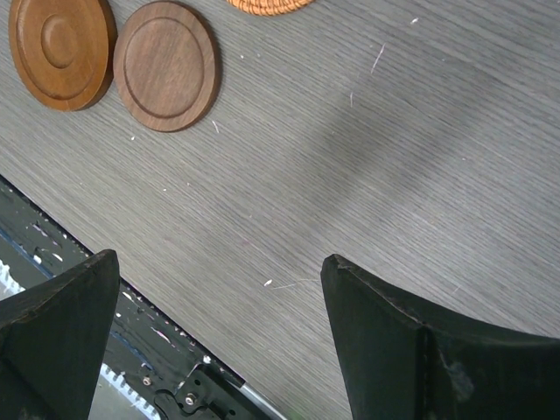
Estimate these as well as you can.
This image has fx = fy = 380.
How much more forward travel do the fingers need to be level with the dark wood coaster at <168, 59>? Still 177 millimeters.
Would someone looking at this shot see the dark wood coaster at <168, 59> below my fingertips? No.
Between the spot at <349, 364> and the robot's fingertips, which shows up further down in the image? The spot at <349, 364> is further down in the image.
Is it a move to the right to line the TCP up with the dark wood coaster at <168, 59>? no
